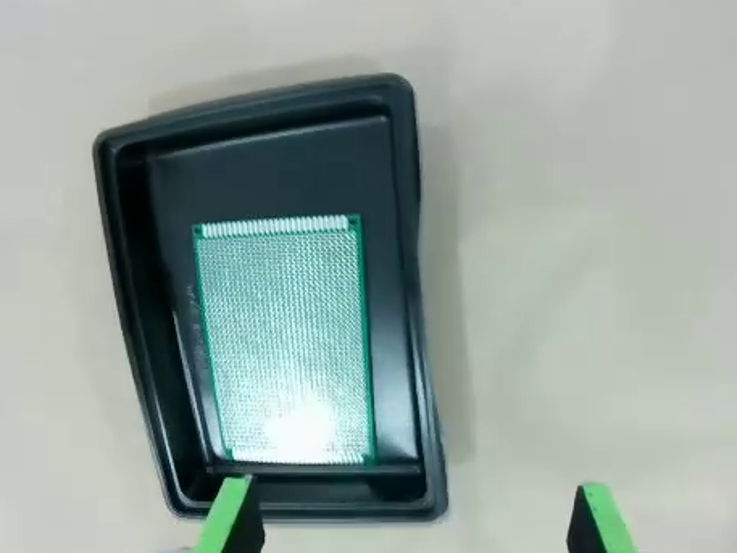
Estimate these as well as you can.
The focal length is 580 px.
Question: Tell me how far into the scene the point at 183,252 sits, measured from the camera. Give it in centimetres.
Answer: 26.4 cm

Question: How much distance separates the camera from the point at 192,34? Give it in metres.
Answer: 0.244 m

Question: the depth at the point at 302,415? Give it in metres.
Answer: 0.272 m

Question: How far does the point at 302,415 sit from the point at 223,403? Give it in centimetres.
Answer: 4.1 cm

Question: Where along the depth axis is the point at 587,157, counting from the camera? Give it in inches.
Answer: 8.8 in

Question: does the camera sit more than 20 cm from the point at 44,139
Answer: yes

